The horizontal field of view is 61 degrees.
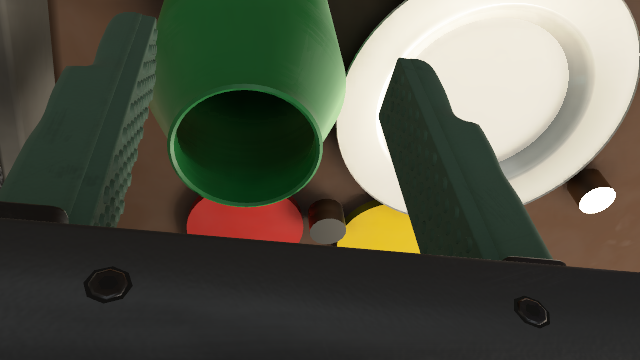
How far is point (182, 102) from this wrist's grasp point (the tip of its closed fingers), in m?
0.066

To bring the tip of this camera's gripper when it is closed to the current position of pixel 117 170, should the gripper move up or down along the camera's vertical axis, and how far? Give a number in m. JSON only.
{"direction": "down", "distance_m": 0.028}

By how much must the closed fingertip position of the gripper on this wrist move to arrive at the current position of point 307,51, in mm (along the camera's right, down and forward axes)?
(7, -22, 70)

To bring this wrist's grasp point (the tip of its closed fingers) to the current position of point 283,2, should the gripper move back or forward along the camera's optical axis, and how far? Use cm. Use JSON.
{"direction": "forward", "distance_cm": 7.3}

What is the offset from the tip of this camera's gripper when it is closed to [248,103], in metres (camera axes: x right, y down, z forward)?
(-0.030, -0.014, 0.168)

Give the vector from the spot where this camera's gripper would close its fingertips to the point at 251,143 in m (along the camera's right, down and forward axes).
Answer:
(-0.024, 0.011, 0.139)

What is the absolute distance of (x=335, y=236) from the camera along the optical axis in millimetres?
422

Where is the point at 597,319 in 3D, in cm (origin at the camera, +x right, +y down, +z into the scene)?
(3.6, 1.8, 7.0)

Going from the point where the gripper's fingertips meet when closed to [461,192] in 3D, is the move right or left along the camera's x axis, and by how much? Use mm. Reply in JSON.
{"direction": "right", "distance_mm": 40}

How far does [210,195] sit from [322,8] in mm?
101

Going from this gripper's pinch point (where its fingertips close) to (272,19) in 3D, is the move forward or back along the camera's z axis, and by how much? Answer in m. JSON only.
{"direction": "forward", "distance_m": 0.066}

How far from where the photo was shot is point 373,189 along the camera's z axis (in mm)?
399

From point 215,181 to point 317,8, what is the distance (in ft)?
0.291

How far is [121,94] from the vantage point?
4.24 inches

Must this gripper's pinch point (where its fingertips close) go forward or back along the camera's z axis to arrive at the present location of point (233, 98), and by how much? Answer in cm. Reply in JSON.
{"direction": "forward", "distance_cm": 16.9}

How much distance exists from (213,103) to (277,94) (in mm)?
118

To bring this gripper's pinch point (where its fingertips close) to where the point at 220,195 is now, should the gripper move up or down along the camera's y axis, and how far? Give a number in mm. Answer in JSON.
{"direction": "down", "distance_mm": 36}

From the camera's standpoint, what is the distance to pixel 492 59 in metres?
0.353

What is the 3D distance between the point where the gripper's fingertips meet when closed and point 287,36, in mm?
71

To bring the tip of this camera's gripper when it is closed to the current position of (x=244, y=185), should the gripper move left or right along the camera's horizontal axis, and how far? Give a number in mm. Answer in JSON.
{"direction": "left", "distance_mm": 21}
